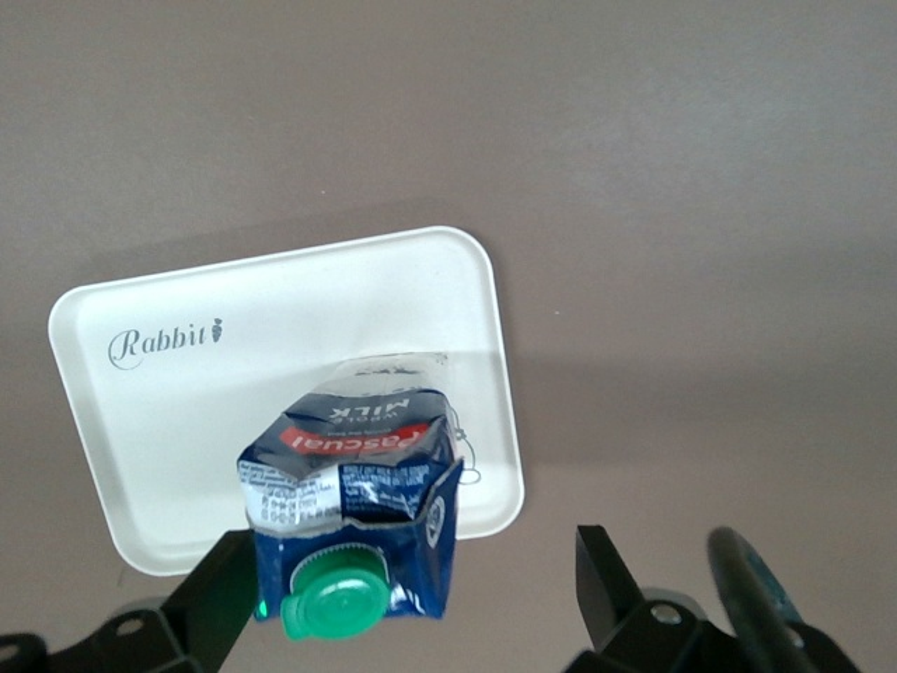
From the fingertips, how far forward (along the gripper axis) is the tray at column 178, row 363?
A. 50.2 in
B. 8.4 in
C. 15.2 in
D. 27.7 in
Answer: B. 8.4 in
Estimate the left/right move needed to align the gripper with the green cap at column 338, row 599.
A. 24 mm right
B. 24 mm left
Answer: B. 24 mm left
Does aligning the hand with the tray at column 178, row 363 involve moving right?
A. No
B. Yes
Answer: A. No
